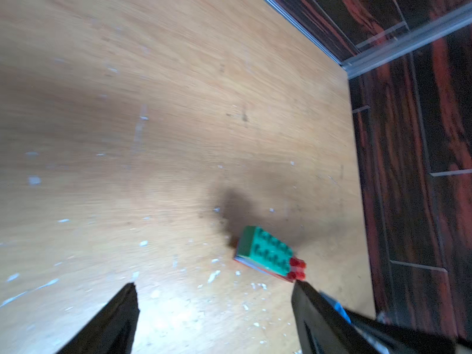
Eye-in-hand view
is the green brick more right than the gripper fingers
yes
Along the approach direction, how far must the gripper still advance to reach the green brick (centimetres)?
around 9.3 cm
